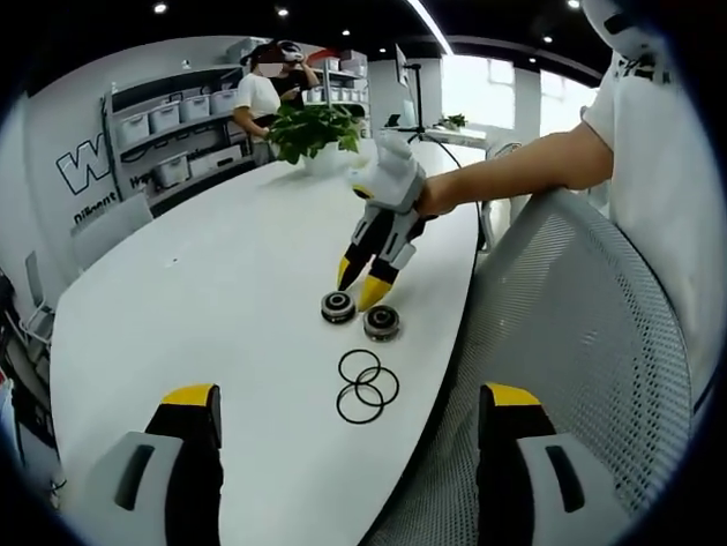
Which is the closer of the two, the spot at (345, 394) or the spot at (487, 118)? Answer in JSON. Answer: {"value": "spot at (345, 394)"}
When you look at this photo, can you tell me which of the two, the spot at (402, 195) or the spot at (471, 312), is positioned farther away from the camera that took it? Answer in JSON. Answer: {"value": "spot at (471, 312)"}
quick check: the spot at (332, 296) or the spot at (209, 396) closer to cam? Answer in JSON. Answer: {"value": "spot at (209, 396)"}
depth of the spot at (433, 419)
Give it in mm. Answer in JSON. Answer: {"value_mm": 201}
